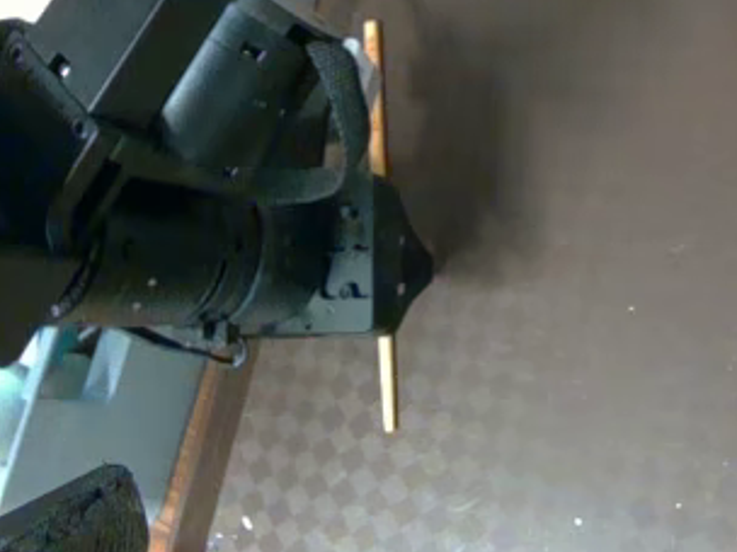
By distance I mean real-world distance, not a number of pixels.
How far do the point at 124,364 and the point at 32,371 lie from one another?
47mm

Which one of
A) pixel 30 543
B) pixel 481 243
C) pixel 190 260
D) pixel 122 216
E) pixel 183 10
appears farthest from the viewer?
pixel 481 243

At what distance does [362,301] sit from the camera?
1.028 feet

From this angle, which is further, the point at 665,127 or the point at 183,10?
the point at 665,127

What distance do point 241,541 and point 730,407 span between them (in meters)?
0.26

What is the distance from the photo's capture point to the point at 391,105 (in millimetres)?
457

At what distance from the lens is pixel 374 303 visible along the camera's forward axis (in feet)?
1.03

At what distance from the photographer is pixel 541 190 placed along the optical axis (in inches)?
15.81

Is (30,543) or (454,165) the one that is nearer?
(30,543)

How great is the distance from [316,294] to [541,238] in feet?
0.44

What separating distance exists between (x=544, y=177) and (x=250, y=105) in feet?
0.69

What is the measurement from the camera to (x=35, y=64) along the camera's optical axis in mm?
228

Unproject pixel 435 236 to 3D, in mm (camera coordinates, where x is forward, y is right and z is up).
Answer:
(426, 37, 22)

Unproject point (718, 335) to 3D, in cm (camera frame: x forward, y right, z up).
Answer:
(34.2, 16.1, -2.8)

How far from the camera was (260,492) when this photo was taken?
0.44m

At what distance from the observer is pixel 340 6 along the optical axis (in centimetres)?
49.1

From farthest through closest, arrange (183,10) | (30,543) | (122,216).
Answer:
(122,216) > (183,10) > (30,543)

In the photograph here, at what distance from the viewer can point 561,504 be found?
36.1 centimetres

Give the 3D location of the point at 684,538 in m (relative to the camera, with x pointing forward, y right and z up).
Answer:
(0.331, 0.139, -0.117)

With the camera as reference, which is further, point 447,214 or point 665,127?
point 447,214

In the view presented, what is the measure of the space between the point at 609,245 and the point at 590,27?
0.408ft

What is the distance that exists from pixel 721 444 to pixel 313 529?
21.0 centimetres

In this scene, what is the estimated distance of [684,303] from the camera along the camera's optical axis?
353 mm
